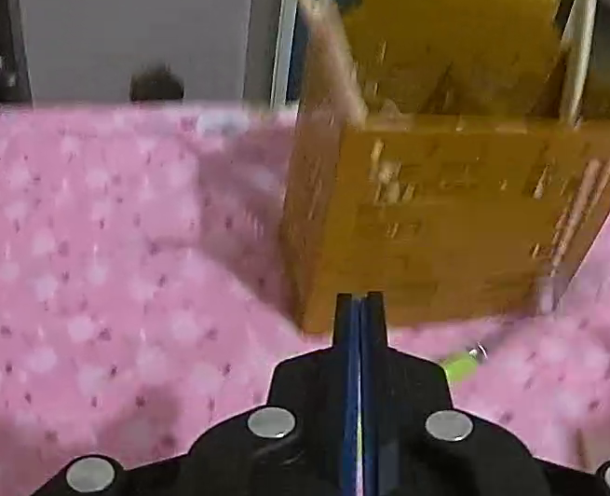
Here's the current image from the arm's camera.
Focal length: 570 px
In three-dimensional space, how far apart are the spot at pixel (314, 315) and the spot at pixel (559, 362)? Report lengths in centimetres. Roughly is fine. around 14 cm
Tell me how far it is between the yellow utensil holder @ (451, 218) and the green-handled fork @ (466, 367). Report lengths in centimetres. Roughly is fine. around 9 cm
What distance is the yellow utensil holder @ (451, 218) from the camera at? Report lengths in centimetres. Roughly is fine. around 24 cm
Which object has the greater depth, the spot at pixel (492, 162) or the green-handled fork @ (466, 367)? the green-handled fork @ (466, 367)
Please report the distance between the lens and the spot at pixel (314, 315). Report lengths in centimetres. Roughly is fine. around 28 cm
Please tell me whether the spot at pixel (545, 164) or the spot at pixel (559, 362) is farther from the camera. the spot at pixel (559, 362)
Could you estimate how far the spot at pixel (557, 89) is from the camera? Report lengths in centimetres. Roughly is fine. around 28 cm
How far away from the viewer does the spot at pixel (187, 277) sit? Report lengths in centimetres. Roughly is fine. around 30 cm
